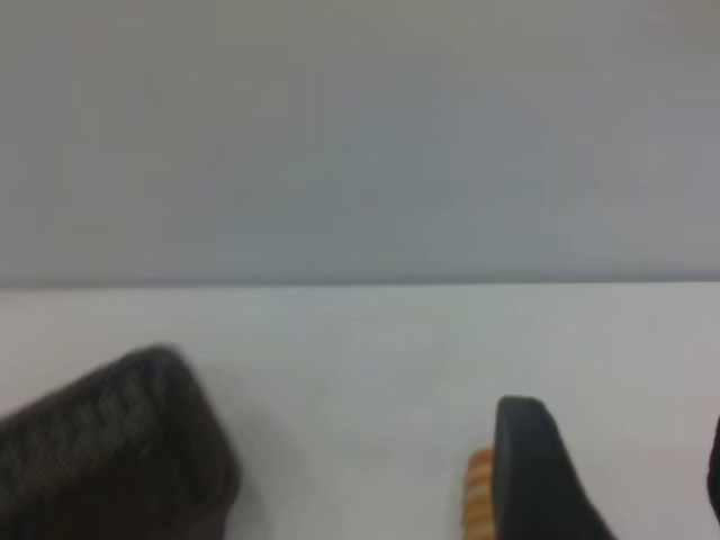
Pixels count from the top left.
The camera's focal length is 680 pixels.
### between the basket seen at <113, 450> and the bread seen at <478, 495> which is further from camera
The basket, it's more distant.

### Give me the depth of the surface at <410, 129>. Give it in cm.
That's 62.7 cm.

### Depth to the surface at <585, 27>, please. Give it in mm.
Its depth is about 541 mm.

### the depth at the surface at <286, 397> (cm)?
I'd estimate 66.4 cm.

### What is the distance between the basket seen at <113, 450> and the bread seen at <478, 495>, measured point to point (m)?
Approximately 0.312 m.

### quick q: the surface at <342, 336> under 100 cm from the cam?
Yes.

